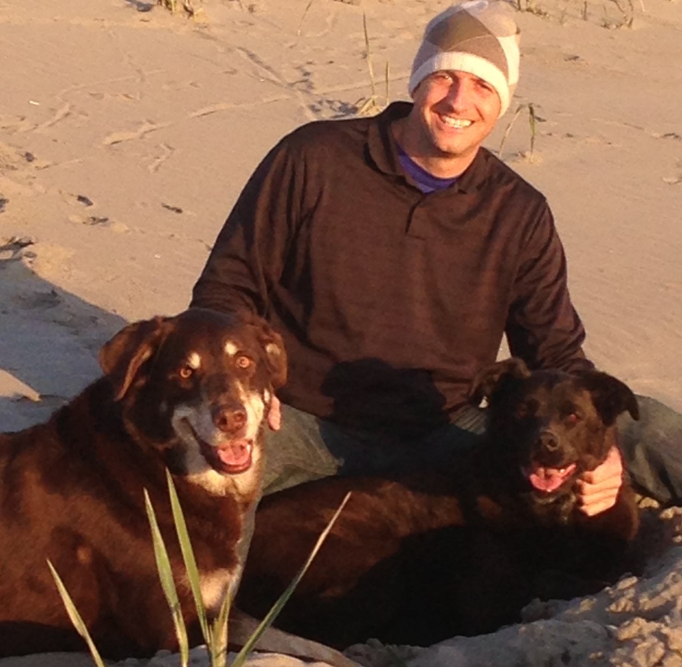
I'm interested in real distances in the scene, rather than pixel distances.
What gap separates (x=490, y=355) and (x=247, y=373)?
1.63m

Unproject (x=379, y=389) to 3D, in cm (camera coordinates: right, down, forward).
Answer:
(16, 23, 513)

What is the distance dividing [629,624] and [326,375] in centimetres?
180

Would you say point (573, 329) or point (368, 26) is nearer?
point (573, 329)

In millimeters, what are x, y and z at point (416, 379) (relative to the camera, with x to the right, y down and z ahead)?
(311, 188, 5160)

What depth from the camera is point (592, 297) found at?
7.77m

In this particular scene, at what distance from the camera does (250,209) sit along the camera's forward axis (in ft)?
16.4

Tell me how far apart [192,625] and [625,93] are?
9.46 m

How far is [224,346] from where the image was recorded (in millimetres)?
3947

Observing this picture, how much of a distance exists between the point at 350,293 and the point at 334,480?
753 millimetres

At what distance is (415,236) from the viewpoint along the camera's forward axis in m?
5.04

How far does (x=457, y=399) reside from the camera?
17.4ft

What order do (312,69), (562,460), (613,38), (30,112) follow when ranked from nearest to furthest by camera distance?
(562,460) → (30,112) → (312,69) → (613,38)

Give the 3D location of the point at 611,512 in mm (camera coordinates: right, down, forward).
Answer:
(1060, 703, 4910)

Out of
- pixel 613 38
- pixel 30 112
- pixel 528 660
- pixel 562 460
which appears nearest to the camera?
pixel 528 660

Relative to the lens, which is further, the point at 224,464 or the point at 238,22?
the point at 238,22

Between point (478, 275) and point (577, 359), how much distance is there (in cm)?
58

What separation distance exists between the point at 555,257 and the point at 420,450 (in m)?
0.98

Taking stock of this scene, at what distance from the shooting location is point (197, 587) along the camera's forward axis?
9.84ft

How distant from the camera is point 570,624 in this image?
3.83 m

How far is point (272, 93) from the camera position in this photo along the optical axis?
1117cm

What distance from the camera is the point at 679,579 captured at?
160 inches

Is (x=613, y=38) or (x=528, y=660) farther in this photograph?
(x=613, y=38)
